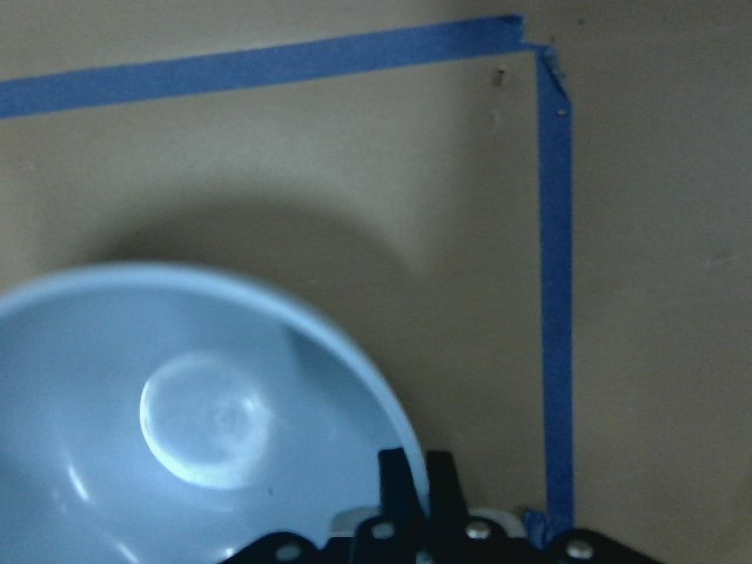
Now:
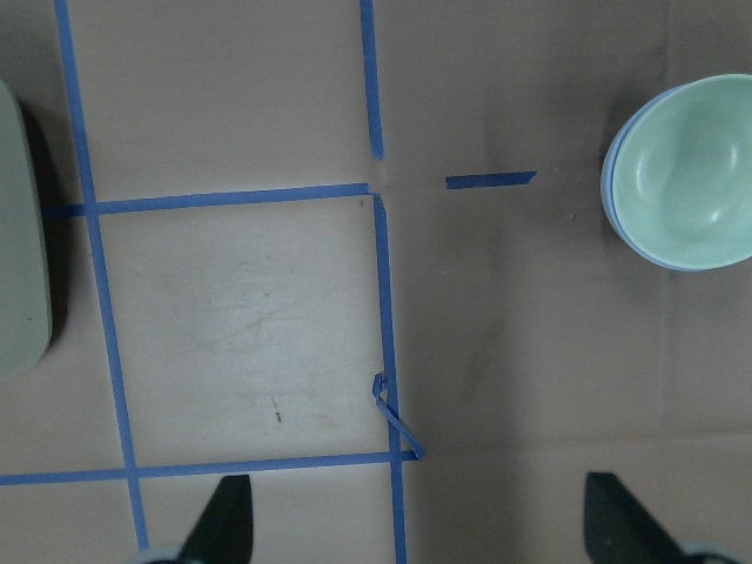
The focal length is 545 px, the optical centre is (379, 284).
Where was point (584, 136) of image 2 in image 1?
out of view
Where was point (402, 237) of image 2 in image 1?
[613, 175]
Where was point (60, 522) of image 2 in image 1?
out of view
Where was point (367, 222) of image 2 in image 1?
[515, 136]
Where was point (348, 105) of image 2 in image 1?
out of view
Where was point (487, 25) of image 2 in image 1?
out of view
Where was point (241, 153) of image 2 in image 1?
out of view
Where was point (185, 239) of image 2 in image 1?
[9, 209]
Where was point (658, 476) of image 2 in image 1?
out of view
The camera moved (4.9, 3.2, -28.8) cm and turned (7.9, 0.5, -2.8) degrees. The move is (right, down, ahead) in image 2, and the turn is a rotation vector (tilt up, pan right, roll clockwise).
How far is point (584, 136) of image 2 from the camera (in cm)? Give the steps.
Same point in image 1: out of view, so can't triangulate
Depth by eye ~ 44.1 cm
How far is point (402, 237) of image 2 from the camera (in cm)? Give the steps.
Same point in image 1: (613, 175)
Lens distortion: small
With the camera's turn undone = (613, 175) rotated by (-7.9, -0.5, 2.8) degrees = (607, 263)
Shift in x = 607 - 402 = 205 px
Pixels from centre = 607 - 379 = 228 px
Depth = (focal length * move right - pixels from centre * move ahead) / shift = (545 * 4.9 - 228 * (-28.8)) / 205 = (2670.5 - (-6566.4)) / 205 = 9236.9 / 205 = 45.1 cm
